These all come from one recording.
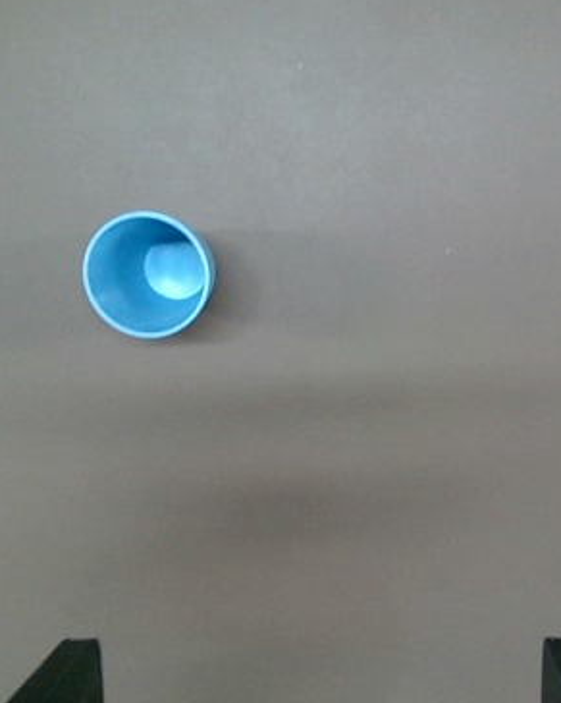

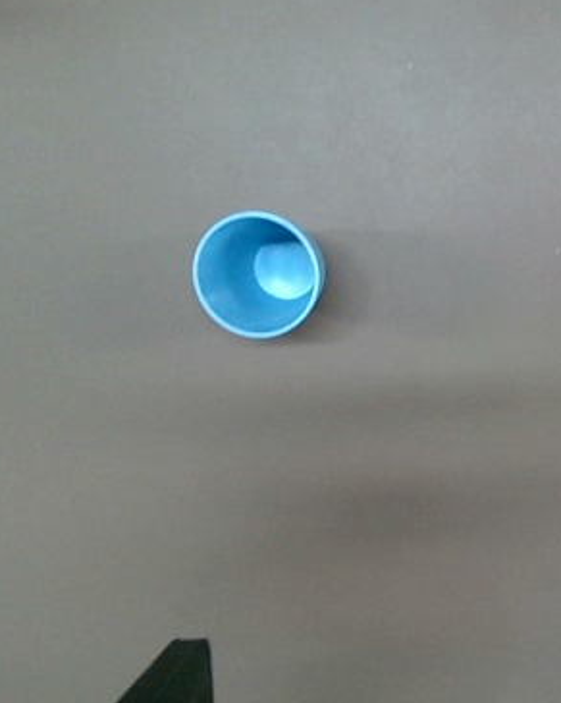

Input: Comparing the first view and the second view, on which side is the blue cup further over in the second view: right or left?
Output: right
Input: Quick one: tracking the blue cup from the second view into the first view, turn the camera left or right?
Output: left
